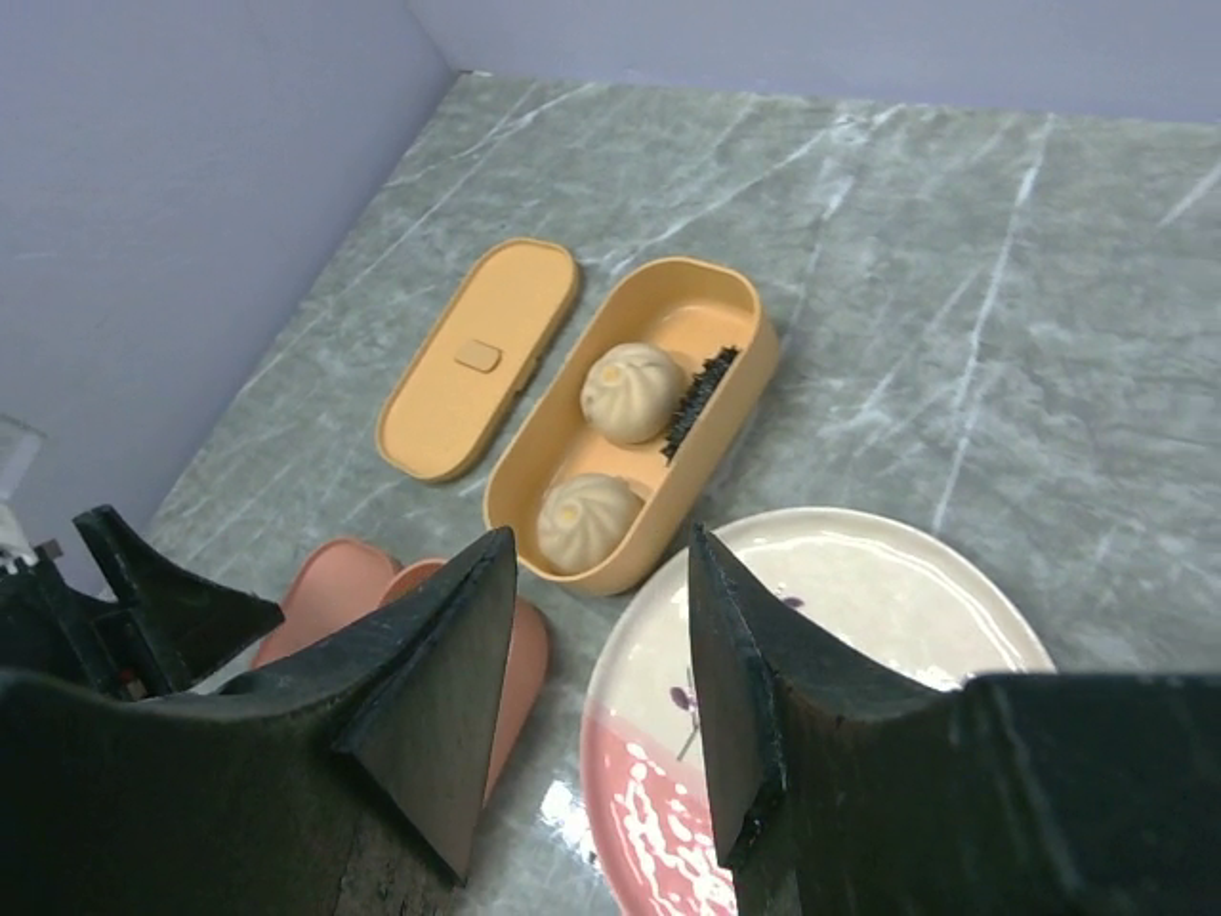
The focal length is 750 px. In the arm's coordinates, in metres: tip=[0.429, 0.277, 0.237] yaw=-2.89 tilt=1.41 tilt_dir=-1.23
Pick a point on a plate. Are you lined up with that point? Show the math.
Plate: at (870, 577)
Where the gripper would land if it went straight down: (861, 724)
Gap right in the image ≈ 0.015 m
Gap up in the image ≈ 0.061 m
Image right, in the arm's axes = (cos(yaw), sin(yaw)) = (cos(-2.89), sin(-2.89)) = (-0.969, -0.249)
Image up, in the arm's axes = (-sin(yaw), cos(yaw)) = (0.249, -0.969)
Move = gap right × image right + gap up × image up = 0.015 × (-0.969, -0.249) + 0.061 × (0.249, -0.969) = (0.001, -0.063) m
Goal = tip + move = (0.429, 0.277) + (0.001, -0.063) = (0.430, 0.214) m
Distance to move = √(0.001² + (-0.063)²) = 0.063 m
Lined up (within 0.02 m)? 0.063 ≥ 0.02, so no
